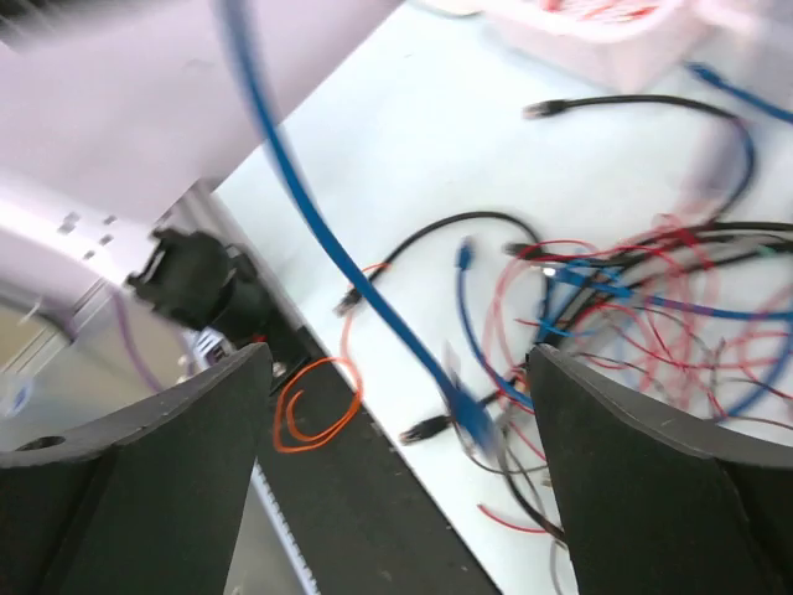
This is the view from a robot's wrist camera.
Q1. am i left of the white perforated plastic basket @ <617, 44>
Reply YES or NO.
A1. YES

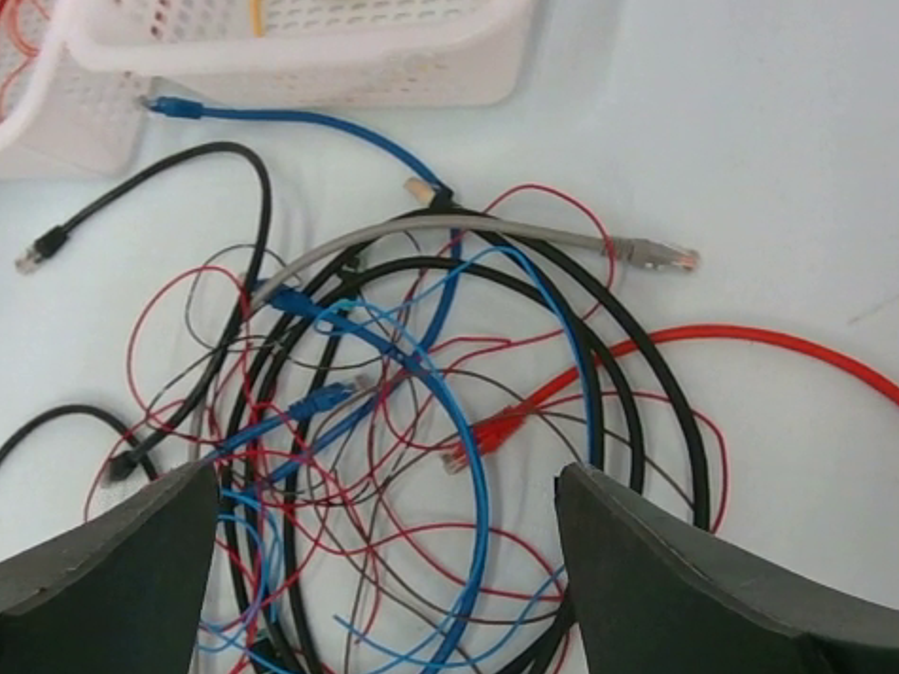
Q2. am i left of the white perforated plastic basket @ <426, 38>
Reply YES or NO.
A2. YES

